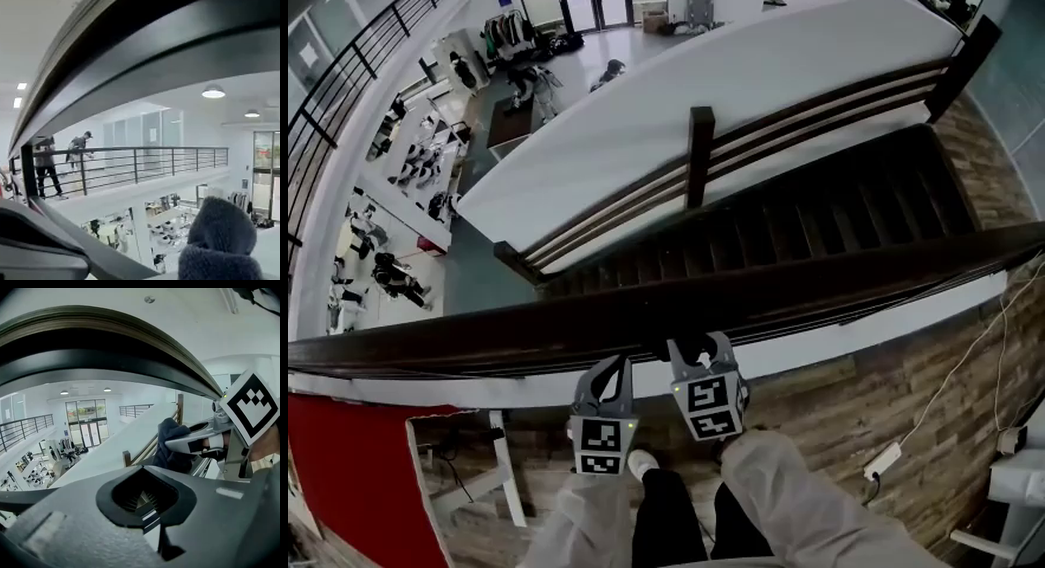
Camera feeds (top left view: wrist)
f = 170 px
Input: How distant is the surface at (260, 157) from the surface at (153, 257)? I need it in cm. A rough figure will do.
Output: 594 centimetres
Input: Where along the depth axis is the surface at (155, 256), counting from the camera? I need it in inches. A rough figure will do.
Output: 175 inches
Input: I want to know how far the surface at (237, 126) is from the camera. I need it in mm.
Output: 7034 millimetres
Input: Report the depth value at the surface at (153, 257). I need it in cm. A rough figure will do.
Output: 433 centimetres
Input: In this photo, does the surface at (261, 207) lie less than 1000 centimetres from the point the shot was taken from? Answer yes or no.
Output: Yes
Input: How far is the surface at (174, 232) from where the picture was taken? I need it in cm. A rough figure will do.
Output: 486 centimetres
